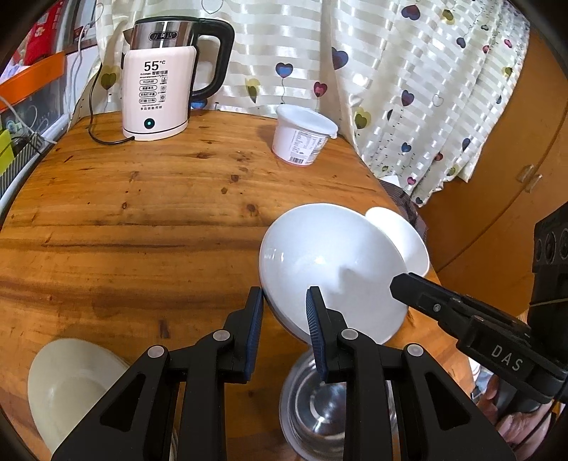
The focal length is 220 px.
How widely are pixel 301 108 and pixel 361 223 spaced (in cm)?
32.4

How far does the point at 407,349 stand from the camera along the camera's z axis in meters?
0.064

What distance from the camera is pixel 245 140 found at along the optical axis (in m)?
0.402

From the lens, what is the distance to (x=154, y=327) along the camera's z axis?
0.162 metres

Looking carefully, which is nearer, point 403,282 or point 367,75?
point 403,282

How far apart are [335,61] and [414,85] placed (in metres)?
0.370

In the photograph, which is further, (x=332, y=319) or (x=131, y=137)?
(x=131, y=137)

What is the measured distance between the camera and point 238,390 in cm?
15.3

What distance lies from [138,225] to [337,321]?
239 mm

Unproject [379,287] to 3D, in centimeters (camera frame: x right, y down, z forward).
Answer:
(7.6, 3.9, 15.5)

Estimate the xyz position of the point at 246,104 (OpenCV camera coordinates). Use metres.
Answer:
(-0.093, -0.346, 0.485)

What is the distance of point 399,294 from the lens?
13.1 cm

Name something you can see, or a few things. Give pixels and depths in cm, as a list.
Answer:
- tabletop (142, 220): 22.3 cm

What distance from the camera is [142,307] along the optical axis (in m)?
0.168

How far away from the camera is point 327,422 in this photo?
0.147 m

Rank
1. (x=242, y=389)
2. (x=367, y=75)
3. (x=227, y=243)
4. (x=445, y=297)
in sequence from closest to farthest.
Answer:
(x=445, y=297)
(x=242, y=389)
(x=227, y=243)
(x=367, y=75)

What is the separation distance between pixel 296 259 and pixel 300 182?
238 mm

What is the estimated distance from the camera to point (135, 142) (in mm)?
307
